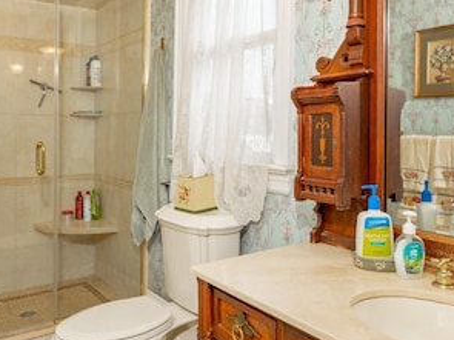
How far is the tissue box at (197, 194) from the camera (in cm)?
209.0
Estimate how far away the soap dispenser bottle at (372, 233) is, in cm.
127.6
